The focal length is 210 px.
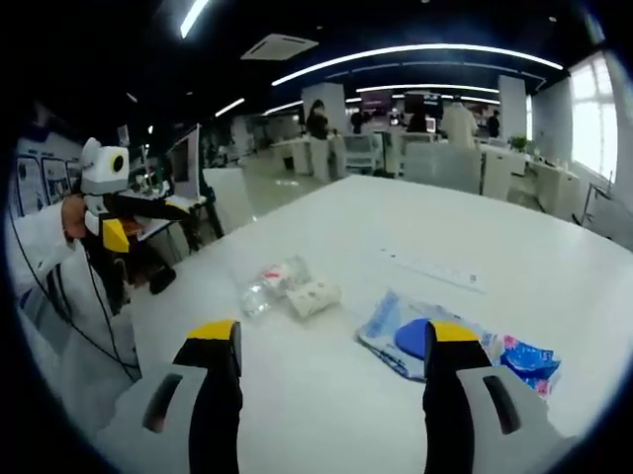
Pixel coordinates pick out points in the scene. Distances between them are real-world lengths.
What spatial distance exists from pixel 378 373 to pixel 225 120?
5.74 meters

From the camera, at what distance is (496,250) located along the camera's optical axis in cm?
42.1

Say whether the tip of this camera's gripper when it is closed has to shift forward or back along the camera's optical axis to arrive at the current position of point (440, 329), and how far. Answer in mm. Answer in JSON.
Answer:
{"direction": "back", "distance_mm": 42}

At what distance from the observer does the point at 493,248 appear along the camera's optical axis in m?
0.43

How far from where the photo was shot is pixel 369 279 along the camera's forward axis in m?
0.42

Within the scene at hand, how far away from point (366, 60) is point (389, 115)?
2240mm

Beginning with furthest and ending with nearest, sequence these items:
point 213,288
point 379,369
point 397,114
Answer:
1. point 397,114
2. point 213,288
3. point 379,369

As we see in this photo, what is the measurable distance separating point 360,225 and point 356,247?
0.12 m

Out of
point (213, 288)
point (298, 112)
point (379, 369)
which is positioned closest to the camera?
point (379, 369)

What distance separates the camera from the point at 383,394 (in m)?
0.21

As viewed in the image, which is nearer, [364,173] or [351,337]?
[351,337]

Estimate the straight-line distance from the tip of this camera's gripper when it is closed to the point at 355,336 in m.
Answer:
0.21

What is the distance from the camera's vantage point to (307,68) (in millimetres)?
3512

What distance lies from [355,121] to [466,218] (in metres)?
2.77

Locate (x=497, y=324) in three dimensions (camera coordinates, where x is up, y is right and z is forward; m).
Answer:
(-0.167, 0.298, 0.251)

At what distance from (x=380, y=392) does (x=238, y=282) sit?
377 mm

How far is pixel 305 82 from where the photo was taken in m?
4.38

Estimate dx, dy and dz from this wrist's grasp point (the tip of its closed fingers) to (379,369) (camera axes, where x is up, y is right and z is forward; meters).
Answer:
(-0.145, 0.062, 0.117)

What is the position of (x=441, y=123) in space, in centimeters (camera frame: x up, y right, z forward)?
(137.5, 146.0, 215.6)

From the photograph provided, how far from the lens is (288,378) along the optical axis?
0.24 m

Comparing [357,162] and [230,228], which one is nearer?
[230,228]

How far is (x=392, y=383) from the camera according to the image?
22.1 cm

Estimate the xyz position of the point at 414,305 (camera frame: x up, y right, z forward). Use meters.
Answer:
(-0.129, 0.149, 0.322)

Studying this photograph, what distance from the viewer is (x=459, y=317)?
278mm

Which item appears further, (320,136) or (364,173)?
(320,136)

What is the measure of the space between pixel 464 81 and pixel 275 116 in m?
4.89

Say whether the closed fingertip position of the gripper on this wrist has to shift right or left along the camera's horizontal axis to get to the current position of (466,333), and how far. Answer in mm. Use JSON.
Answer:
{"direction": "right", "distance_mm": 56}
